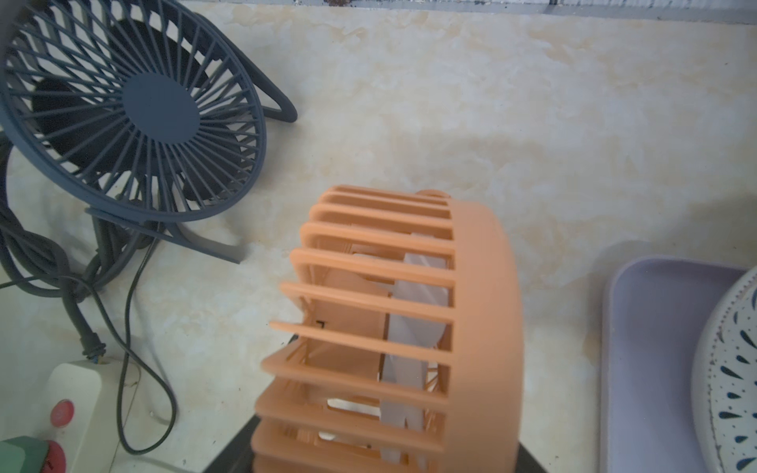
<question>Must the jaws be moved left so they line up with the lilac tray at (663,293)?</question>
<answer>no</answer>
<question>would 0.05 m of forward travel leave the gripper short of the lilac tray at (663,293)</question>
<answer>yes</answer>
